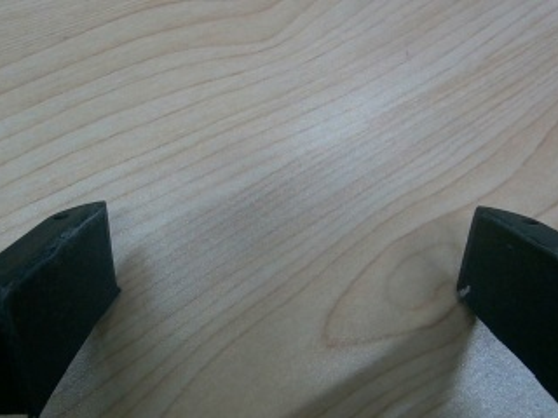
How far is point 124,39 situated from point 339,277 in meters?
0.112

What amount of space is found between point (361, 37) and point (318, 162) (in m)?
0.057

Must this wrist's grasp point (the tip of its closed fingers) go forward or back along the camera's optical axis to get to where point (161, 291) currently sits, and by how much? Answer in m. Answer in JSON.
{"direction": "back", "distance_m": 0.018}

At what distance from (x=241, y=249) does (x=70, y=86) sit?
8.2 cm

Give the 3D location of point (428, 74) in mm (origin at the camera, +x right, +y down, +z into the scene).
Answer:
(51, -47, 134)

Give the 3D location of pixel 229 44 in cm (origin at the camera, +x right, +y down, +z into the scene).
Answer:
(-1.8, -5.9, 13.4)

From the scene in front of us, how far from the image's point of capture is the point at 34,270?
5.9 centimetres

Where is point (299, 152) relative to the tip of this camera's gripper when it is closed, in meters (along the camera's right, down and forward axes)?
(0.005, -0.025, 0.003)

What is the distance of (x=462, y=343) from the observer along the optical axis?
96 mm

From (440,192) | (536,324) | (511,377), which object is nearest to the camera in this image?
(536,324)

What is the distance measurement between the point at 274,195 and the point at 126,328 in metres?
0.053

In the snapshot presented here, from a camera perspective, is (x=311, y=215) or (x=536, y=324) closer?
(x=536, y=324)

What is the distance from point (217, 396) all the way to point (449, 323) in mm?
60

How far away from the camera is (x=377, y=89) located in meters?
0.129

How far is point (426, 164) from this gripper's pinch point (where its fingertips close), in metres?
0.048

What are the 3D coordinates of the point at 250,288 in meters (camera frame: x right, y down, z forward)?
(-0.008, 0.021, 0.098)

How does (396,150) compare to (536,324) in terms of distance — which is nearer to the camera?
(536,324)

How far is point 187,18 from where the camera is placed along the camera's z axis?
139 mm

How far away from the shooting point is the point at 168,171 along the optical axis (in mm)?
111

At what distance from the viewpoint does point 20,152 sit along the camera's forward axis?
4.35 inches

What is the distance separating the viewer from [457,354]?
9.5 centimetres

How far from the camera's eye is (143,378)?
87 mm

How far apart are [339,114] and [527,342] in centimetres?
7.9

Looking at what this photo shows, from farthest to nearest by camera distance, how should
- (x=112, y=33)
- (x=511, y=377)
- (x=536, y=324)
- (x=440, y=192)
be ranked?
(x=112, y=33) > (x=440, y=192) > (x=511, y=377) > (x=536, y=324)

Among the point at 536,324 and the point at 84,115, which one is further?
the point at 84,115

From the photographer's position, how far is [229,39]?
0.445 feet

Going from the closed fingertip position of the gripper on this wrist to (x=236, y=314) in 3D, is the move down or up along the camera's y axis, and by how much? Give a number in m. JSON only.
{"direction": "down", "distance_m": 0.019}
